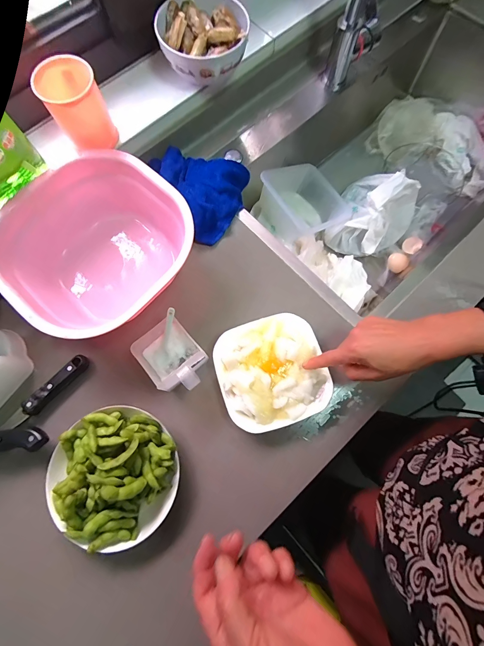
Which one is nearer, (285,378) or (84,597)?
(285,378)

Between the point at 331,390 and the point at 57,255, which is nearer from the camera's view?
the point at 331,390

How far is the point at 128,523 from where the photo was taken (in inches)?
15.05

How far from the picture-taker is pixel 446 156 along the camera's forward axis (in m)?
0.76

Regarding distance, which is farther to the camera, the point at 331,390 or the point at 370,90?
the point at 370,90

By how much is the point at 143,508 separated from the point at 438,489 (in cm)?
35.5

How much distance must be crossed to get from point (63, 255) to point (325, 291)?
0.44 m

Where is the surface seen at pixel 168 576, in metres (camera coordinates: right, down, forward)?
(-0.148, 0.512, 0.598)

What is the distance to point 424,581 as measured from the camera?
0.24 meters

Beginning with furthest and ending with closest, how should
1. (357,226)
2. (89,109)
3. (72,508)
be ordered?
(357,226)
(89,109)
(72,508)

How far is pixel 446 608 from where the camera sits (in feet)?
0.69

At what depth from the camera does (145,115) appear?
533 mm

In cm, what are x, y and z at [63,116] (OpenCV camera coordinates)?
(-25.6, -29.6, 42.2)

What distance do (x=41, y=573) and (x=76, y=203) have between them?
61.5 cm

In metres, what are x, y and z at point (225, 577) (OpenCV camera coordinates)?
(-0.012, 0.187, 0.217)

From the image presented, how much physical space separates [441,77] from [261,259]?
81.2 centimetres

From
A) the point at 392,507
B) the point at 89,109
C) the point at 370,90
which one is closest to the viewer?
the point at 392,507

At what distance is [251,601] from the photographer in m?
0.23

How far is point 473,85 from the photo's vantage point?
803 millimetres

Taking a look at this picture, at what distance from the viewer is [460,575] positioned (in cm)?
21.3

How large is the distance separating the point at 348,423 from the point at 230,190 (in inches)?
17.09

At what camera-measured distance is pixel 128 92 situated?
530 mm

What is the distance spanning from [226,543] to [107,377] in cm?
31.7
